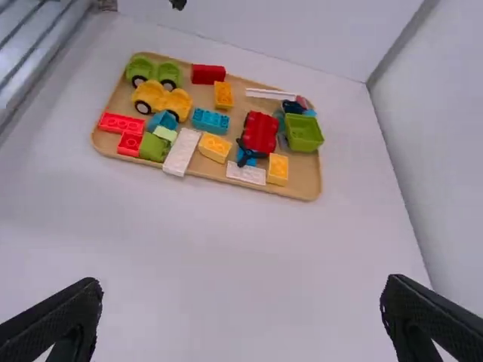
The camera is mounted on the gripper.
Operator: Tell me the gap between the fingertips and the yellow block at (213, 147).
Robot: roughly 40cm
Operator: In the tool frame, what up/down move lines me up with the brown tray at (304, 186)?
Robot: Move 15cm down.
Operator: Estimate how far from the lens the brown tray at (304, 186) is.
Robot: Estimated at 51cm.
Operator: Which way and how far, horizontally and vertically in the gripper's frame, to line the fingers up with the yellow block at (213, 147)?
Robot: Move 5cm left and 8cm down.
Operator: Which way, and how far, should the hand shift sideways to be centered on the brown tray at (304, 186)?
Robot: Best guess: 10cm right.
